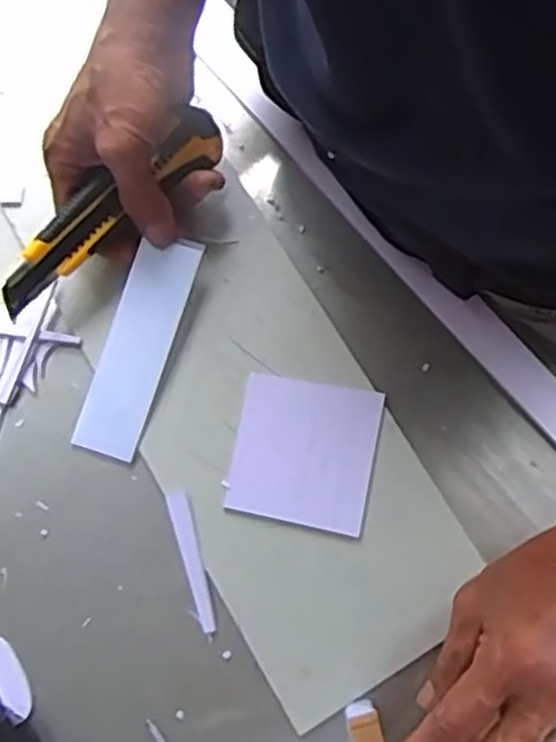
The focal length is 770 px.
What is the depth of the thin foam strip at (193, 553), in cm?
44.0
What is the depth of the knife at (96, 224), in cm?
45.1
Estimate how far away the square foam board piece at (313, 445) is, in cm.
45.3
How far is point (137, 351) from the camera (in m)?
0.458
